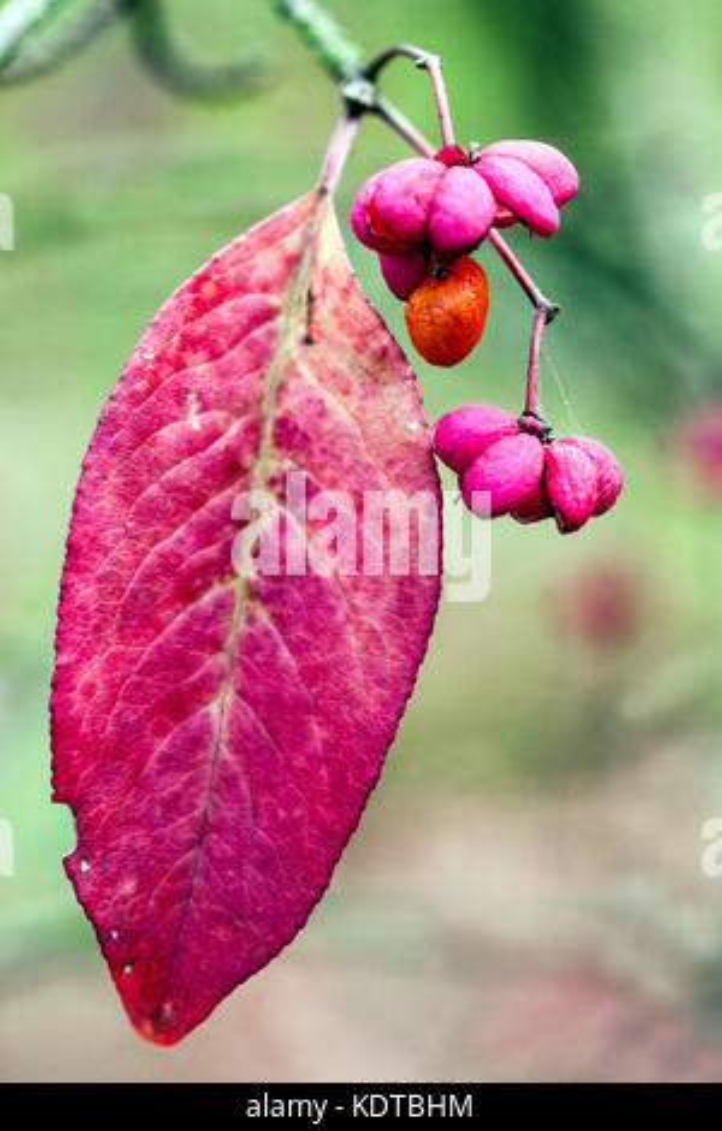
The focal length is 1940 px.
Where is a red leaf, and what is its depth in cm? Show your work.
Location: (220, 653)
Opposite edges: (169, 1043), (292, 205)
Size in pixels = √((292 − 169)² + (1043 − 205)²) = 847 px
Actual size ≈ 7.2 cm
Distance from the camera = focal length × actual size / size in pixels = 1940 × 7.2 / 847 = 16.5 cm
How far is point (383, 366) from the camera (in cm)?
17.0
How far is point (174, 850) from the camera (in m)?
0.164
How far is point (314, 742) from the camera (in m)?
0.164
